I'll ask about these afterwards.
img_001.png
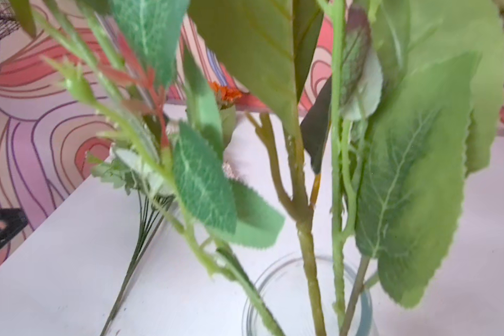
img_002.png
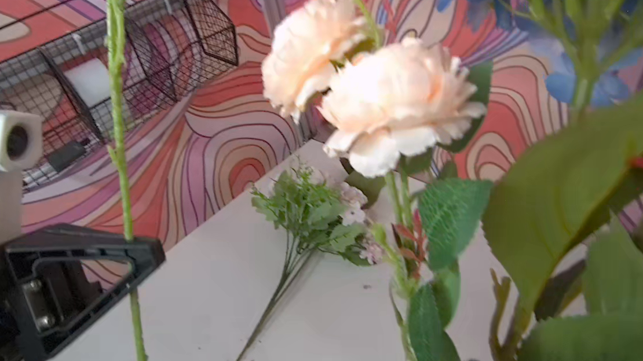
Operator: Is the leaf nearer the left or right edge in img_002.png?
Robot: Right.
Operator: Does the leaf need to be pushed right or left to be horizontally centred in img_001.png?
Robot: Left.
